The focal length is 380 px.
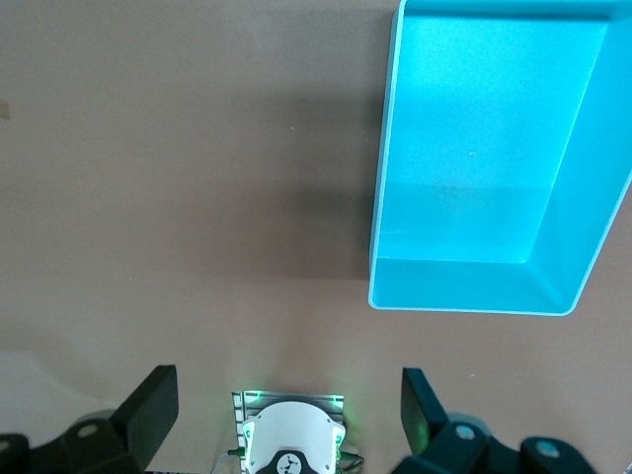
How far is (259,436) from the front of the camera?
2.086ft

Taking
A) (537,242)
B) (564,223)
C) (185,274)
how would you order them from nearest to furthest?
(564,223)
(537,242)
(185,274)

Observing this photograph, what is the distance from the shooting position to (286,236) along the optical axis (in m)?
0.52

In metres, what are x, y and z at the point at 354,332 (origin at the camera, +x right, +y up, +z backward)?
(0.055, -0.145, -0.591)

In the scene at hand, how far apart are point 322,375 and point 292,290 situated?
0.18 metres

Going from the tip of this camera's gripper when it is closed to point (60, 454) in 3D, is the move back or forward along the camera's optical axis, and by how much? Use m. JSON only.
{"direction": "back", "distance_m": 0.065}

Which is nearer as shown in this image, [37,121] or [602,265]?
[37,121]

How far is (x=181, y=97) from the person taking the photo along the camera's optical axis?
0.44 m

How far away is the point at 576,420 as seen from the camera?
0.67 metres

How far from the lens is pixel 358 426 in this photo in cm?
69.7

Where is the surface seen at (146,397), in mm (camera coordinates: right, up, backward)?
(-56, -52, -124)

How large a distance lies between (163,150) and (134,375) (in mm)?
414

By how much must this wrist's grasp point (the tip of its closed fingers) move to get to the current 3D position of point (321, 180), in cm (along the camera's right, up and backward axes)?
(1.4, 13.2, -31.3)

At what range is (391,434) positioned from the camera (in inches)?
27.81

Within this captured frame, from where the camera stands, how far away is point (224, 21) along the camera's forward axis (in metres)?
0.40

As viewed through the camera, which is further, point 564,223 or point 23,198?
point 23,198

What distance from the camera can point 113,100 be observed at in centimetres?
43.9

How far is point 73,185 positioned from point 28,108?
99mm

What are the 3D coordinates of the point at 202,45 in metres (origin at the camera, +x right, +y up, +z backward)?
(-0.125, 0.208, -0.409)

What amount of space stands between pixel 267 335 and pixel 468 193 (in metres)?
0.36

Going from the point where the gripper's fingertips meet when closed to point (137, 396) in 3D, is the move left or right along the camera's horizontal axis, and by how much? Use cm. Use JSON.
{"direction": "left", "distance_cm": 4.9}

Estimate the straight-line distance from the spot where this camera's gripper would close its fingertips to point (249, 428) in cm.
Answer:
58.8

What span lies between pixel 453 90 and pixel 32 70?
474 mm

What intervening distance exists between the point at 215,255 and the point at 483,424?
1.835 ft

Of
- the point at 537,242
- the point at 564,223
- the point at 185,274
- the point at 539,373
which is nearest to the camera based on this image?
the point at 564,223

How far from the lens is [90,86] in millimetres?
433

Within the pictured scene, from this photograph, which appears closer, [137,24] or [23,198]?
[137,24]
